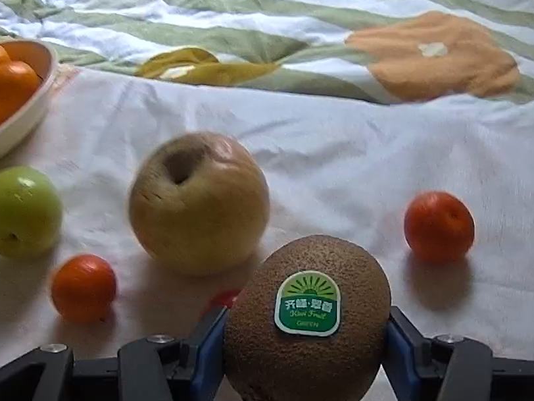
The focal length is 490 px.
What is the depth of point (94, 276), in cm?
22.4
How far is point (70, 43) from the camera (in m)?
0.861
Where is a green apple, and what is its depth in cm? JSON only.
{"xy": [19, 203], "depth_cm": 24.0}
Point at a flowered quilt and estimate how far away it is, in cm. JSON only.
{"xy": [348, 19], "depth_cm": 85.1}
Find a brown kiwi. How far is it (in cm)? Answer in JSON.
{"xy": [289, 378], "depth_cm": 11.2}
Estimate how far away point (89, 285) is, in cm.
22.2
